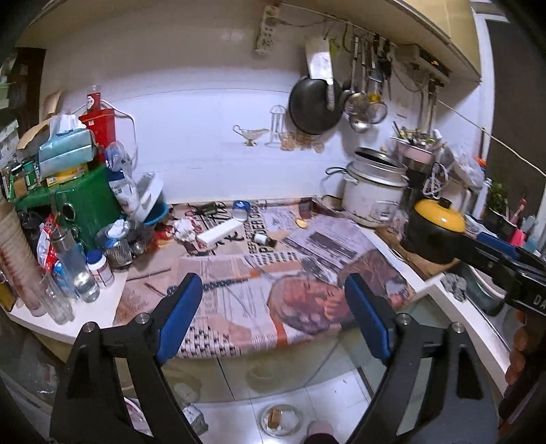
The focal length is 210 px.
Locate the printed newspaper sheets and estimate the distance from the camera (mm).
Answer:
(259, 273), 521 mm

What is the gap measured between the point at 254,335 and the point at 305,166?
2.146 feet

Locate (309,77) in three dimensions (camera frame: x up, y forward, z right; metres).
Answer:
(0.476, 0.579, 0.121)

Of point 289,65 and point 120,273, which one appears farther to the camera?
point 289,65

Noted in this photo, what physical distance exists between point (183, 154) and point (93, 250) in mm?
444

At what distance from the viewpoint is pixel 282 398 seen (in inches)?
30.02

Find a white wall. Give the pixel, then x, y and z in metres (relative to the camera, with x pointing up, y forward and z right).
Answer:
[204,136], at (0.290, 0.661, -0.237)

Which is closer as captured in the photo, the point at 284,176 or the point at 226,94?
the point at 226,94

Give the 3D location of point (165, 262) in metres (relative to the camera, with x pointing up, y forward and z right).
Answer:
(-0.114, 0.512, -0.293)

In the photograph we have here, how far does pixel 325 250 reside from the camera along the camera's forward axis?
622mm

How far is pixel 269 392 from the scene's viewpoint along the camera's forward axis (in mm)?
707

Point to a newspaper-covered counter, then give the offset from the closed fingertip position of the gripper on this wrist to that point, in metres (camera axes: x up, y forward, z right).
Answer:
(227,307), offset (-0.153, 0.287, -0.097)

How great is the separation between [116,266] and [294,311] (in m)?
0.46

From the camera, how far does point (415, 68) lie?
0.61m

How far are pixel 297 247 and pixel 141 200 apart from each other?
0.49 metres

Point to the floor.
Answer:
(341, 396)

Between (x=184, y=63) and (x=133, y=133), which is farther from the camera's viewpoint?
(x=133, y=133)

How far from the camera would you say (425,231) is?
56.1 centimetres

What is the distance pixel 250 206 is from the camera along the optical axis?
2.670ft

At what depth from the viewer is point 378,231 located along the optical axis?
72.8 cm

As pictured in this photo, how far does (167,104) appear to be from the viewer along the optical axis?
56.4cm
